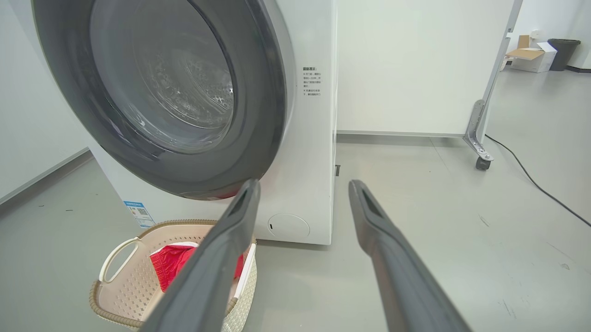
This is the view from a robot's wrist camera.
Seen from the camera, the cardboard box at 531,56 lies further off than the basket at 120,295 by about one hundred sixty-eight centimetres.
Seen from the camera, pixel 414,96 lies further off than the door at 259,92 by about fifty-nine centimetres.
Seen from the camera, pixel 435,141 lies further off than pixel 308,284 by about fifty-seven centimetres.
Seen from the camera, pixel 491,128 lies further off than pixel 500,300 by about seventy-two centimetres.
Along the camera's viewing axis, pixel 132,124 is fifty centimetres out.
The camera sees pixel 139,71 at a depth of forty-six centimetres.
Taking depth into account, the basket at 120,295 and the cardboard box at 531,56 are three hundred sixty centimetres apart.
